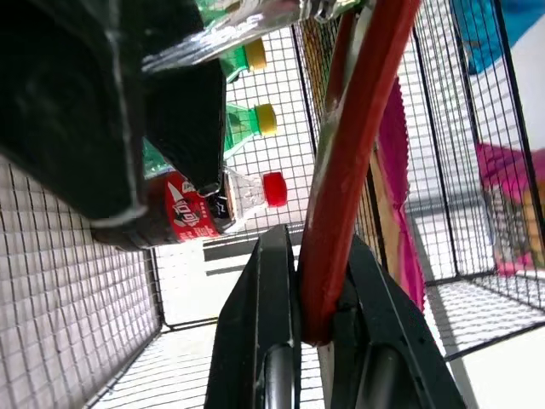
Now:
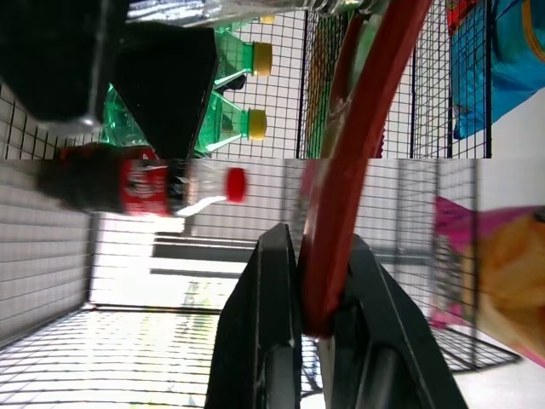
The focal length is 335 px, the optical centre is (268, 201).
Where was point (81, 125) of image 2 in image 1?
moved
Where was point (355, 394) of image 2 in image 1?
on the gripper
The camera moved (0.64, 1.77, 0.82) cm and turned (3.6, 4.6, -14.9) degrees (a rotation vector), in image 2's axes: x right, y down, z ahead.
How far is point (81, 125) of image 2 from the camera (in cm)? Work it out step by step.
In image 1: it moved, so can't triangulate
Depth by eye ~ 5.5 cm
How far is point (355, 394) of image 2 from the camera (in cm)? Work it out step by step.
In image 1: it moves with the camera, so can't triangulate
Depth by eye ~ 6.1 cm
